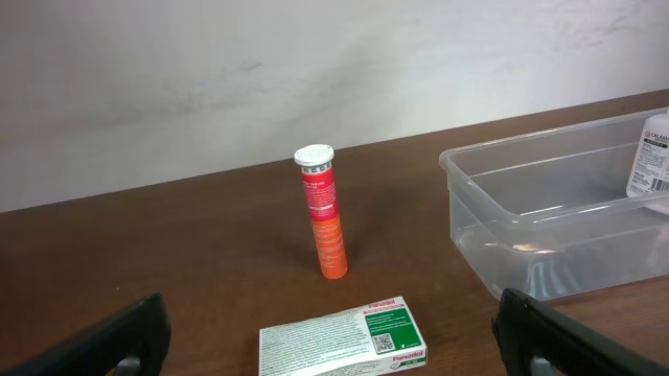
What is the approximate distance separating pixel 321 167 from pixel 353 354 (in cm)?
14.4

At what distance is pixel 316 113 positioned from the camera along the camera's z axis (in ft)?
1.991

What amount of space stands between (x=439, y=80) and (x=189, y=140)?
45.9 centimetres

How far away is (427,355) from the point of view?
0.246 m

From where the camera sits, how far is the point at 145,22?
51.0 centimetres

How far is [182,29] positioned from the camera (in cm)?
52.1

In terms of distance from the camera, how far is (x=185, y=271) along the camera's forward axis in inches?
15.51

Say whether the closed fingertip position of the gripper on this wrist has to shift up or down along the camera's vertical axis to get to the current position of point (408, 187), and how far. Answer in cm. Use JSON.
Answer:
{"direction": "up", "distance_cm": 3.6}

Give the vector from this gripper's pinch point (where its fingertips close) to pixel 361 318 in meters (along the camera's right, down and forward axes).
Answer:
(0.021, 0.068, 0.172)

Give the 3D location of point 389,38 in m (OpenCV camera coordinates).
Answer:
(0.090, -0.253, 0.566)

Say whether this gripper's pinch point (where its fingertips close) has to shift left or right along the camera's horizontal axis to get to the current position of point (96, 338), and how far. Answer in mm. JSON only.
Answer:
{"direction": "left", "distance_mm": 48}

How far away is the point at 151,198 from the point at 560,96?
30.71 inches

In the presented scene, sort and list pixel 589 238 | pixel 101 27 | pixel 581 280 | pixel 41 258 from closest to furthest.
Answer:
pixel 589 238 → pixel 581 280 → pixel 41 258 → pixel 101 27

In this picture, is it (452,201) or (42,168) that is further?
(42,168)

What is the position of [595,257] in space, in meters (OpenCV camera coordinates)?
(0.204, 0.054, 0.264)

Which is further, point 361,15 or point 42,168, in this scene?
point 42,168

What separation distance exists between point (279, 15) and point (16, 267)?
51.6cm

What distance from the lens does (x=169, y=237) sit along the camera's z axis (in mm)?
460

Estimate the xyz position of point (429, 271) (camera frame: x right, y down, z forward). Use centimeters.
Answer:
(9.4, 8.2, 34.0)

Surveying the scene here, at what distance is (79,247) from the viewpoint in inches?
18.61

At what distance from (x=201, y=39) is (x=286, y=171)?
24.9cm

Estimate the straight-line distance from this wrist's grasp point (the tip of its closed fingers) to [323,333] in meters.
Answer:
0.181

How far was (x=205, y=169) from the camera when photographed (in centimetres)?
62.8

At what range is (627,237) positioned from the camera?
25.6 cm

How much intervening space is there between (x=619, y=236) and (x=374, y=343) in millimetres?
201

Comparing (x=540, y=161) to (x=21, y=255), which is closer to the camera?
(x=540, y=161)

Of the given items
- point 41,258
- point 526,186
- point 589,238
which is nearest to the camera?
point 589,238
